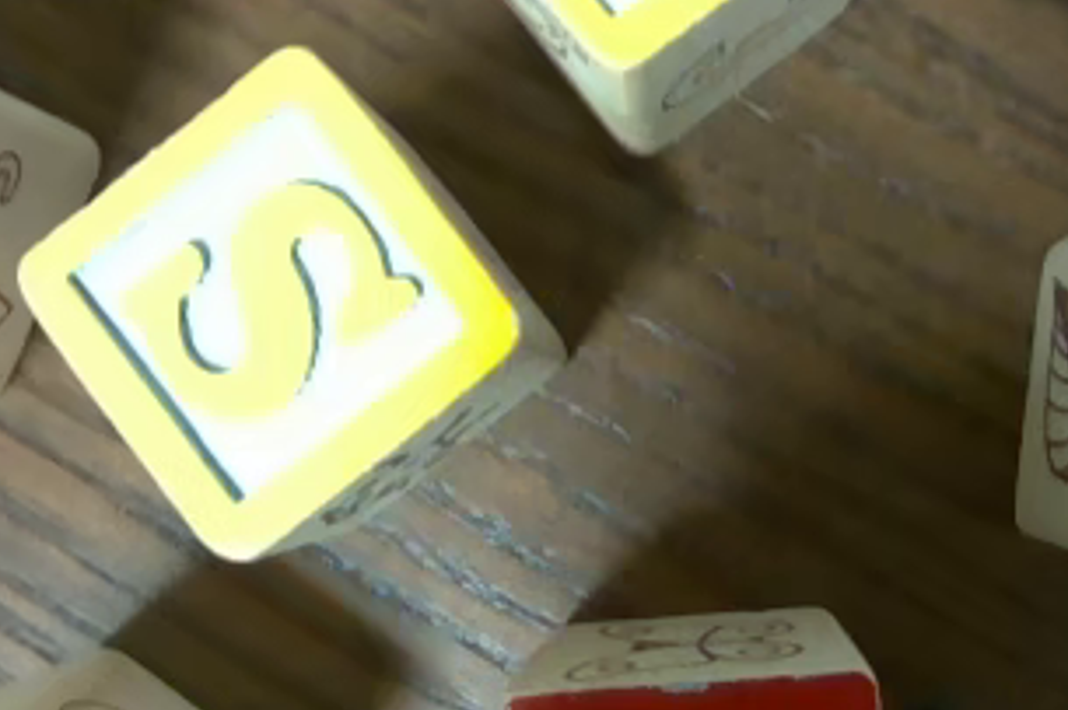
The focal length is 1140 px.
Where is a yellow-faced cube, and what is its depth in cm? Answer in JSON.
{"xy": [295, 323], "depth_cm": 8.7}
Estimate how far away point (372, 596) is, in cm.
11.6
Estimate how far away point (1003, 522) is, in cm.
11.5
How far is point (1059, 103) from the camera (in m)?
0.115
